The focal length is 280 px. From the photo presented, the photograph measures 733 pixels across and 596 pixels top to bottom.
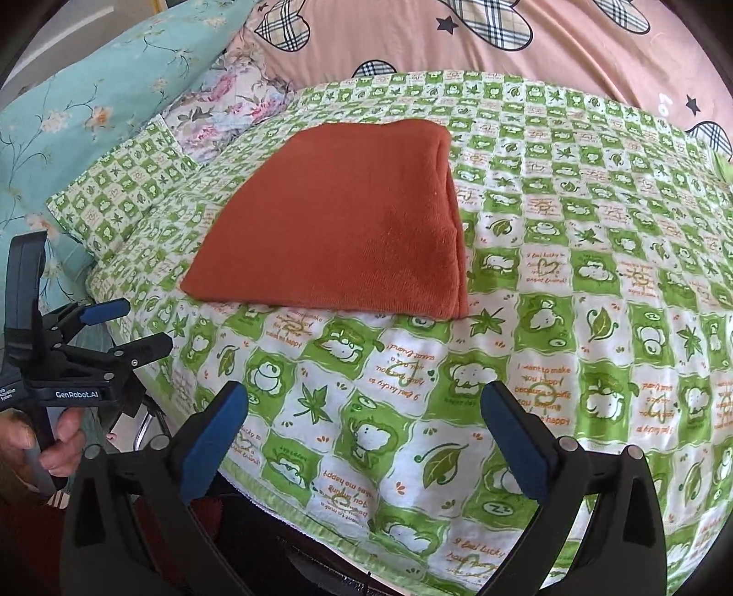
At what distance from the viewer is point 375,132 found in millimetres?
296

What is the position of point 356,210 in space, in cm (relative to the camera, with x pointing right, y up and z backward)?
(-0.5, 7.1, -20.7)

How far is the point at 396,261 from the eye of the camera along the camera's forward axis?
178mm

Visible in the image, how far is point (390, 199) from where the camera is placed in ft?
0.681

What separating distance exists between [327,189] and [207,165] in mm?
520

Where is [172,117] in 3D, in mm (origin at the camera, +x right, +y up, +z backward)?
(-478, 471, -472)

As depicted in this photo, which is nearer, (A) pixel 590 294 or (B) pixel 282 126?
(A) pixel 590 294

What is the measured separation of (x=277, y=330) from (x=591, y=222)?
0.280 metres

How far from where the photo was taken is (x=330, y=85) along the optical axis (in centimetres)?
52.1

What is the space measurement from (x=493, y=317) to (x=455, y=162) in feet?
0.727

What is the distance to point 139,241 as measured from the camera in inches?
15.07

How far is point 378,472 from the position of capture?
0.403ft

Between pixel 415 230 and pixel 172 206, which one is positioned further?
pixel 172 206

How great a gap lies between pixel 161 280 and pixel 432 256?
1.004 feet

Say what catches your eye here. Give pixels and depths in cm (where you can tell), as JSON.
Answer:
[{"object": "floral pillow", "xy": [225, 101], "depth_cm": 52.7}, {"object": "teal flowered pillow", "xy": [92, 106]}]

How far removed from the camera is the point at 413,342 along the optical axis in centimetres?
17.4

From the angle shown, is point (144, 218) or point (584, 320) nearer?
point (584, 320)

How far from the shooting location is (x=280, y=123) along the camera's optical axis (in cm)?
52.4
